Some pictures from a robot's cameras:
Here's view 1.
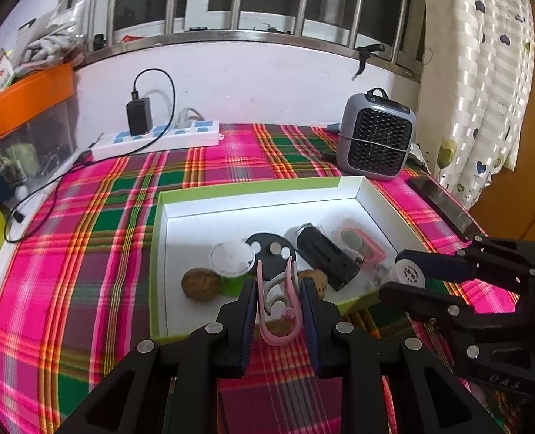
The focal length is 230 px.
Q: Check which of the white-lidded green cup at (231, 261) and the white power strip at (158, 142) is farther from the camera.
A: The white power strip
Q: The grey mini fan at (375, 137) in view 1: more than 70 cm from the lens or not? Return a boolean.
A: False
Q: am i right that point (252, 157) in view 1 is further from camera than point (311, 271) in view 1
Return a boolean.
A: True
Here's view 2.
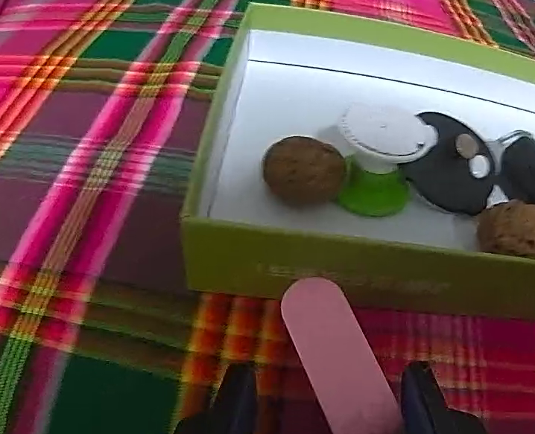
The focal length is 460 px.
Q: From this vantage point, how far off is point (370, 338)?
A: Around 13.9 cm
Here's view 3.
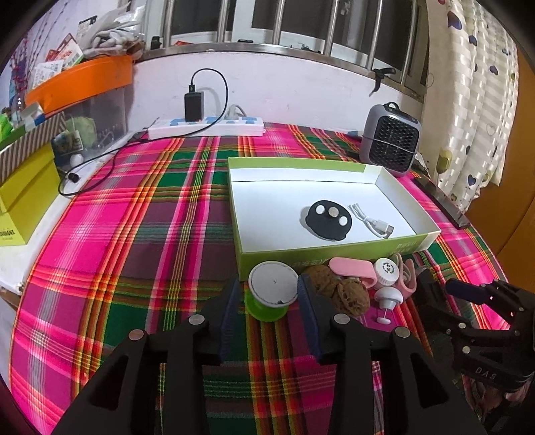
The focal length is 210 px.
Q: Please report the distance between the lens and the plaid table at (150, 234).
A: Around 18.3 cm
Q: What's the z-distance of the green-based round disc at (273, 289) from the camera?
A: Around 12.1 cm
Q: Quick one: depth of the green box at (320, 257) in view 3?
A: Around 15.4 cm
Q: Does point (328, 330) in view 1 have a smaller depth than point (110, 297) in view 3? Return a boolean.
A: True
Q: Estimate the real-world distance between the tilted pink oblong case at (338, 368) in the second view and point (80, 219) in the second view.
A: Around 11.0 cm
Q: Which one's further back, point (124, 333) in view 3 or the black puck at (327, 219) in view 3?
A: The black puck at (327, 219) in view 3
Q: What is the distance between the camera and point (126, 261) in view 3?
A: Around 15.6 cm
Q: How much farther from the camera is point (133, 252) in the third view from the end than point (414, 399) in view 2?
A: 9.9 cm
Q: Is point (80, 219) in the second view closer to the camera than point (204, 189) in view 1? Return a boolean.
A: True
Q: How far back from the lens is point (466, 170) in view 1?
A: Around 61.9 cm
